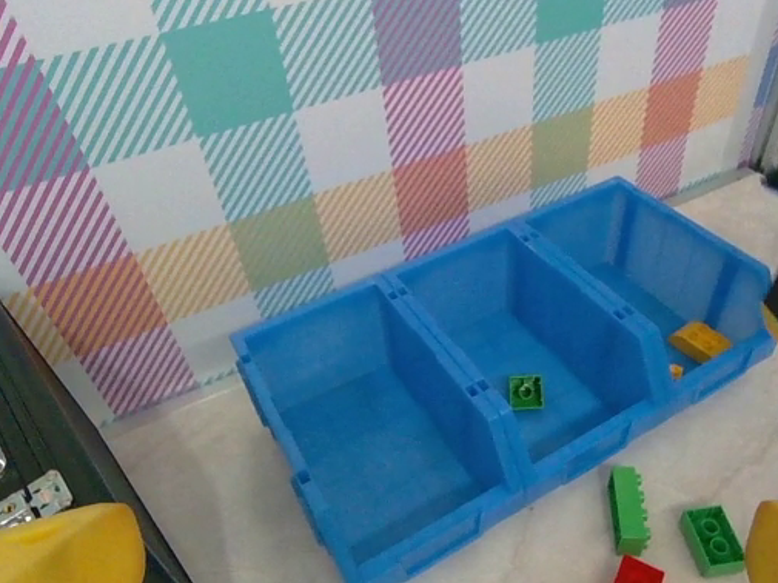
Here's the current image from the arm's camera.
**How much left-right adjustment before the fingers are lined up with the black case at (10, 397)? Reply in plain English.**
25.6 cm left or so.

**I need the approach-axis distance from the fingertips to the black case. Reply in plain English.**
23.0 cm more.

